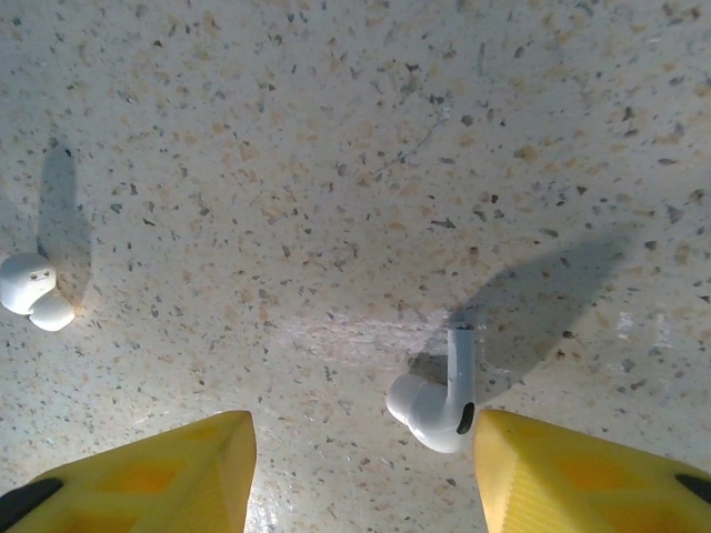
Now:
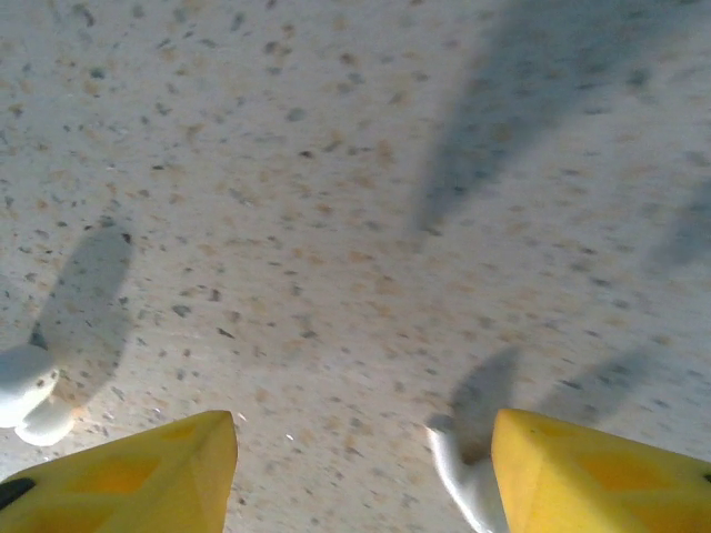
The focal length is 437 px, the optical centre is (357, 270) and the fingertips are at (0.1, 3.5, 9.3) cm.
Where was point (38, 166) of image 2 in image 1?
[5, 108]
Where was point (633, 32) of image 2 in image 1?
out of view
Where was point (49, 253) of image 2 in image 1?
[30, 178]
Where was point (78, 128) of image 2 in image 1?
[18, 69]
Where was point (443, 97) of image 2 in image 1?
out of view
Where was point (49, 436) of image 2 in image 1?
[54, 324]
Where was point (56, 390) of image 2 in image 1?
[59, 290]
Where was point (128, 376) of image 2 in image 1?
[99, 273]
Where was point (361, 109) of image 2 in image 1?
out of view
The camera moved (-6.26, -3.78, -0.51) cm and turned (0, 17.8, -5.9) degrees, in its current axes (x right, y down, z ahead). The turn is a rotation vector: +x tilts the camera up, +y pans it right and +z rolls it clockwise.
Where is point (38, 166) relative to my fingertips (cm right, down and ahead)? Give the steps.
Match in image 1: (5, 108)
Lens distortion: small
With the camera's turn undone = (5, 108) rotated by (0, -17.8, 5.9) degrees = (-275, -16)
Shift in x = -275 - 38 = -313 px
Pixels from centre = -275 - 357 = -632 px
Depth = (focal length × move right - pixels from centre × move ahead) / shift = (437 × (-6.26) - (-632) × (-0.51)) / (-313) = (-2735.62 - 322.32) / (-313) = -3057.94 / (-313) = 9.8 cm
Right of the camera = (x - centre x) × depth / focal length = (38 - 357) × 9.8 / 437 = -7.2 cm
Down from the camera = (y - centre y) × depth / focal length = (166 - 270) × 9.8 / 437 = -2.3 cm
From the fingertips = (right, down, depth) - fingertips = (-7.2, -2.3, 9.8) - (0.1, 3.5, 9.3) = (-7.3, -5.8, 0.5) cm
Would the fingertips close on that exact spot? no
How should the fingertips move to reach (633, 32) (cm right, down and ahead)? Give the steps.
Match in image 1: out of view, so can't triangulate
Estimated depth ≈ 8.1 cm
Right of the camera = (x - centre x) × depth / focal length = (633 - 357) × 8.1 / 437 = 5.1 cm
Down from the camera = (y - centre y) × depth / focal length = (32 - 270) × 8.1 / 437 = -4.4 cm
From the fingertips = (right, down, depth) - fingertips = (5.1, -4.4, 8.1) - (0.1, 3.5, 9.3) = (5.0, -7.9, -1.2) cm
Would the fingertips close on that exact spot? no
